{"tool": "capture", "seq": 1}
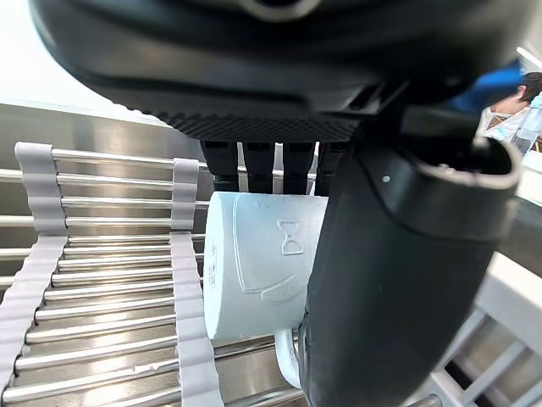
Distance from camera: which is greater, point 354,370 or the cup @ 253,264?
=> the cup @ 253,264
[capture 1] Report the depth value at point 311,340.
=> 0.070 m
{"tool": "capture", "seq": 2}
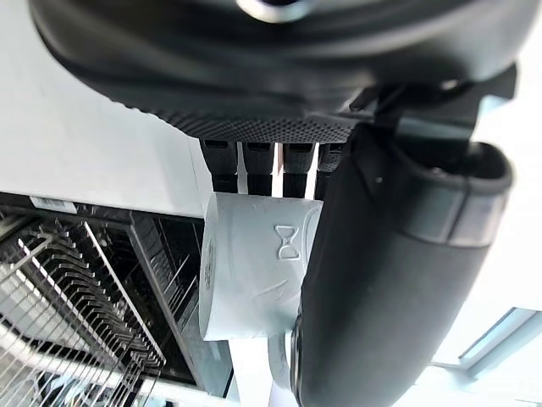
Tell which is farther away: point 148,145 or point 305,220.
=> point 148,145
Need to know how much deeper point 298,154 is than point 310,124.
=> 0.044 m
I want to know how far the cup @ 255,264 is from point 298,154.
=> 0.056 m
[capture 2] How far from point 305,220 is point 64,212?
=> 0.364 m
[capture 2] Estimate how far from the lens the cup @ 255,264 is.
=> 0.104 m
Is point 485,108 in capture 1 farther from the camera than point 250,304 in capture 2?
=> no
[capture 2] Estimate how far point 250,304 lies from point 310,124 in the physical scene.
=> 0.072 m
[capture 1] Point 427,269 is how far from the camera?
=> 0.047 m
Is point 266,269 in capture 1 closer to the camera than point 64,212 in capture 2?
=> yes
